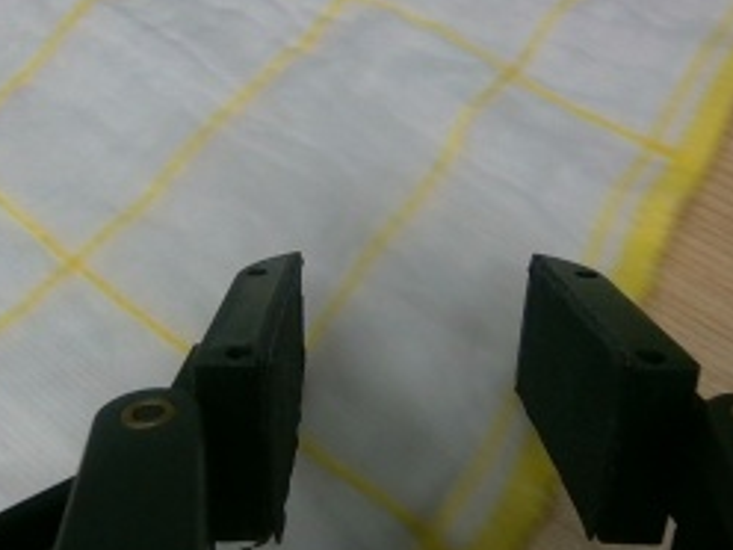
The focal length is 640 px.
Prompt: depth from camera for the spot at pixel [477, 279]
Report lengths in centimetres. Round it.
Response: 12 cm

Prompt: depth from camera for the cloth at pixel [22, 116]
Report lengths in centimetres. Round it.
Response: 14 cm

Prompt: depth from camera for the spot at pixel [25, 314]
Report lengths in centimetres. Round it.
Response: 12 cm

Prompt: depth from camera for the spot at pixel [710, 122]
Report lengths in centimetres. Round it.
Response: 15 cm

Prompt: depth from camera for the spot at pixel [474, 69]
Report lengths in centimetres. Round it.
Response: 15 cm

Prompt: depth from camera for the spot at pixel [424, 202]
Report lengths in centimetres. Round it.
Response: 13 cm

